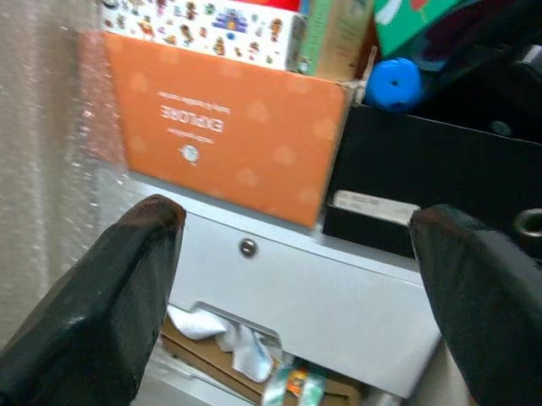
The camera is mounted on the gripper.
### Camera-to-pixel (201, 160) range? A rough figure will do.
Around 35 cm.

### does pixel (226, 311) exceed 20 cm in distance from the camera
yes

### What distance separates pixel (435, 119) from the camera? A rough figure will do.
Estimated at 27 cm.

